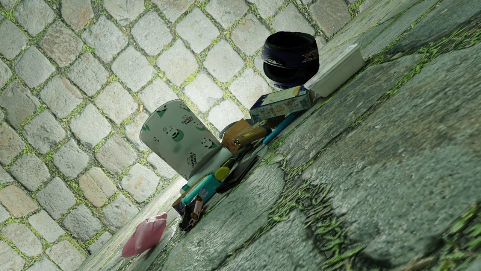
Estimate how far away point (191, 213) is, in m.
0.868
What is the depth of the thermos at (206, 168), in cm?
120.2
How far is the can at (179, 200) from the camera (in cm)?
109.8
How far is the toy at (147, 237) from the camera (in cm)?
103.4
